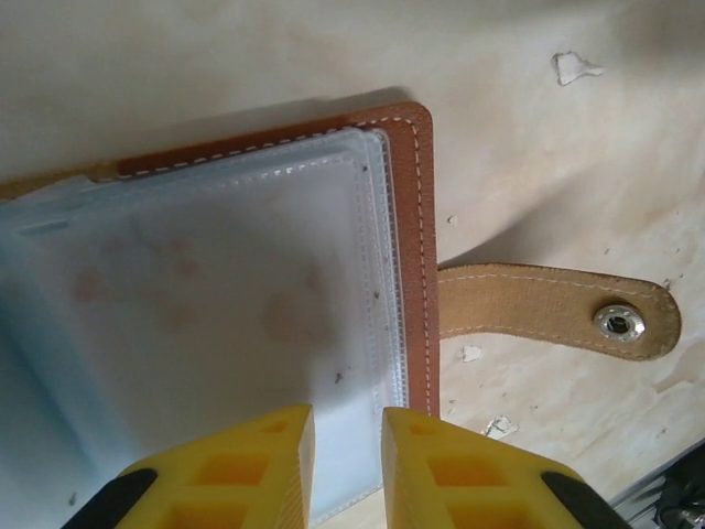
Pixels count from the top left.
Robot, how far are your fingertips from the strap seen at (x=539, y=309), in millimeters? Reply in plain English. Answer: The straight-line distance between the gripper tips and the strap seen at (x=539, y=309) is 56 mm.
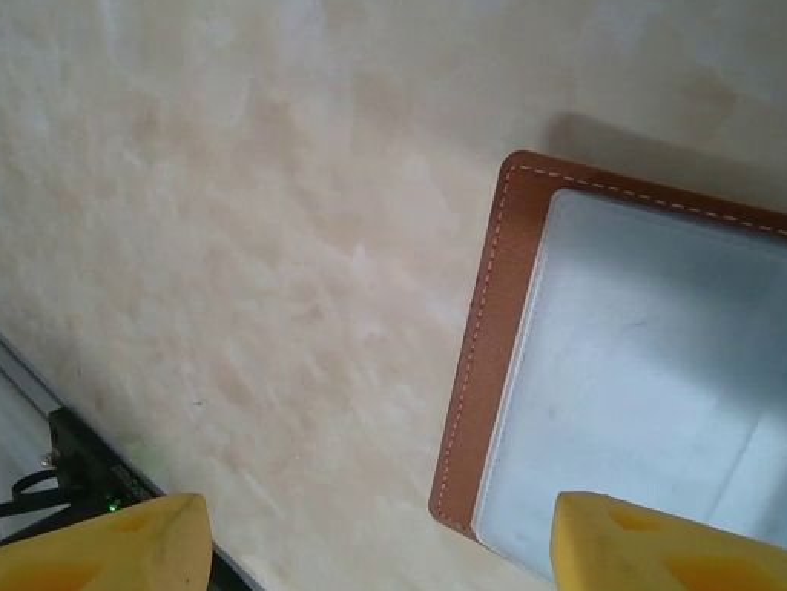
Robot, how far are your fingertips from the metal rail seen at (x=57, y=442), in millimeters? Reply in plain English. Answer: The straight-line distance between the gripper tips and the metal rail seen at (x=57, y=442) is 374 mm.
